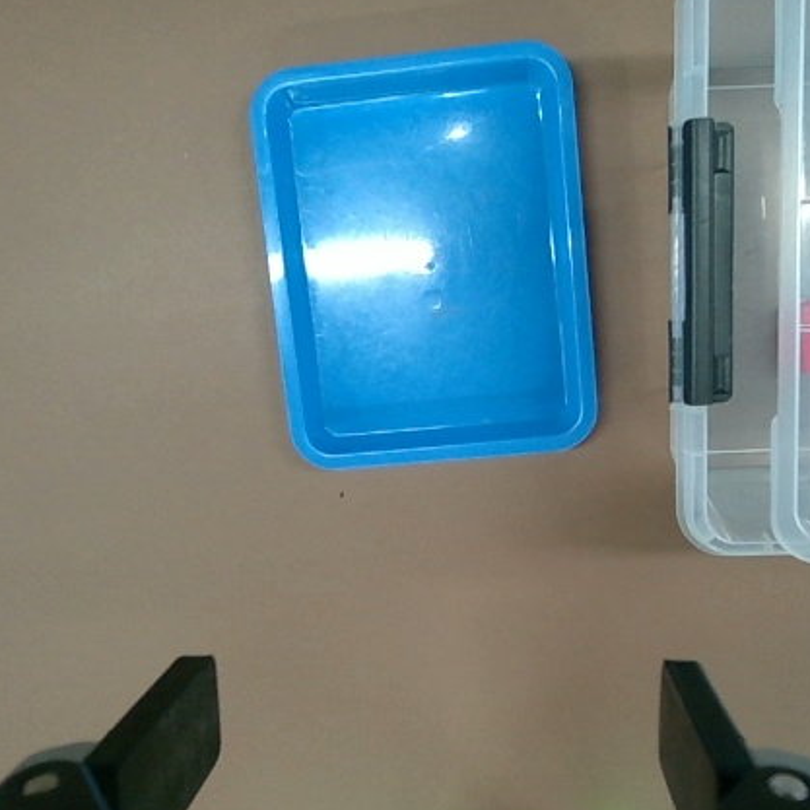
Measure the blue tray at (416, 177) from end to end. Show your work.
Real size ≈ 32.6 cm
Edges: (407, 56), (447, 456)
Size in pixels = √((447 − 407)² + (456 − 56)²) = 402 px
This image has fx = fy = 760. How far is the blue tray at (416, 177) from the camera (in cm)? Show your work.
Depth = focal length × real size ÷ size in pixels = 760 × 32.6 ÷ 402 = 61.6 cm
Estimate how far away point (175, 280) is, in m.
0.66
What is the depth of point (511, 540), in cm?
67.9
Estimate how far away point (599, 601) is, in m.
0.68
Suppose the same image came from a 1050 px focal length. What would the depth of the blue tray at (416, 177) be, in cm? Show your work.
Depth = focal length × real size ÷ size in pixels = 1050 × 32.6 ÷ 402 = 85.1 cm
